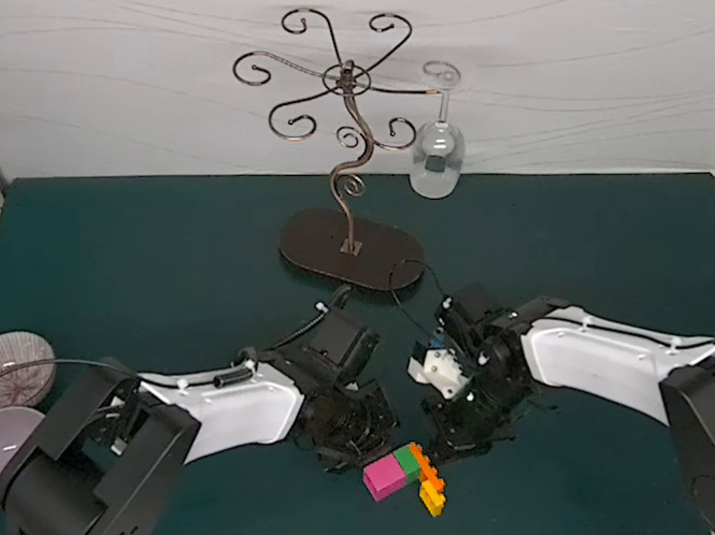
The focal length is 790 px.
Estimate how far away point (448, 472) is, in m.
0.909
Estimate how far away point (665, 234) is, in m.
1.188
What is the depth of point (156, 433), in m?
0.513
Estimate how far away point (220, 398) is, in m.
0.586
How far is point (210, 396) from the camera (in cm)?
58.7
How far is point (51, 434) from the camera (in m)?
0.527
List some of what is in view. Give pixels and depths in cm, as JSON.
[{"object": "bronze scroll glass stand", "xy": [333, 245], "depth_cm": 112.9}]
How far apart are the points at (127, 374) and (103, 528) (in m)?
0.103
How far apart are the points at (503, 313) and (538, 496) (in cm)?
23.7
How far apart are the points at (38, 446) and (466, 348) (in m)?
0.454
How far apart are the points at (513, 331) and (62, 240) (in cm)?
72.7
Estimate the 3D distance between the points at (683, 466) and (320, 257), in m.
0.658
